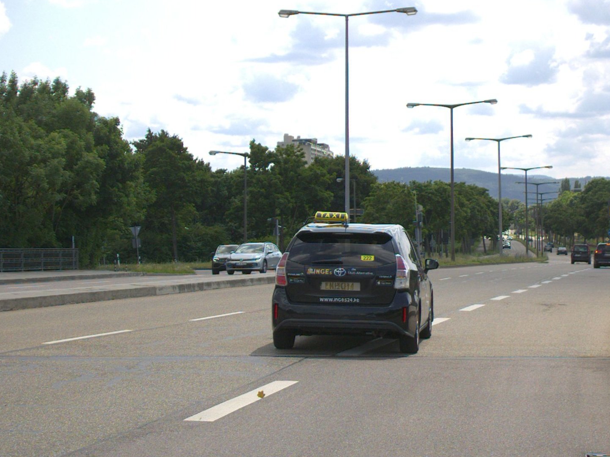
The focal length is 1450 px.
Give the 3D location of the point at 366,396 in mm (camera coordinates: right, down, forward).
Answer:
(553, 1503, 13017)

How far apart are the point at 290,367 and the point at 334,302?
102cm

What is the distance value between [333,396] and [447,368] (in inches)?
117

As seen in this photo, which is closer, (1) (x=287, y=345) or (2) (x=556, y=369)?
(2) (x=556, y=369)

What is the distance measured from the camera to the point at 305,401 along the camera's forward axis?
1264cm

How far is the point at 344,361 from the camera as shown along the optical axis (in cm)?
1629

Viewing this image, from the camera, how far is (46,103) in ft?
231

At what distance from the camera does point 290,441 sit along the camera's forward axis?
10.3 m

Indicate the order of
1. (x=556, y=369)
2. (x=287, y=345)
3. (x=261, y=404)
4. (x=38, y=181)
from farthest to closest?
(x=38, y=181) → (x=287, y=345) → (x=556, y=369) → (x=261, y=404)

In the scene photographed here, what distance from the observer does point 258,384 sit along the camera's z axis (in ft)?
45.9

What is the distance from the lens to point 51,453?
964 centimetres

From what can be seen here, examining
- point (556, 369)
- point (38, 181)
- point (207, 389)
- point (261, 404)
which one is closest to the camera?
point (261, 404)

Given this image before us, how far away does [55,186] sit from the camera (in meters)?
65.8

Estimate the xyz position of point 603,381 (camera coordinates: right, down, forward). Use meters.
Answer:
(3.00, 1.53, 14.54)

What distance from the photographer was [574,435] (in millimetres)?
10890

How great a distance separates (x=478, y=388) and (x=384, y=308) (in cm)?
258

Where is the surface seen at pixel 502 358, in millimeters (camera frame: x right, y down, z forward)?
(2333, 1531, 17046)

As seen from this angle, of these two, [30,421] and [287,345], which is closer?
[30,421]

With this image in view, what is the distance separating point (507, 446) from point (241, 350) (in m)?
7.36

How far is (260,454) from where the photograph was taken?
32.0ft

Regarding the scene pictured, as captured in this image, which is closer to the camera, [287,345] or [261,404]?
[261,404]

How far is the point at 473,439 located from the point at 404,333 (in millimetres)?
5537

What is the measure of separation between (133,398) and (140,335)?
23.1ft
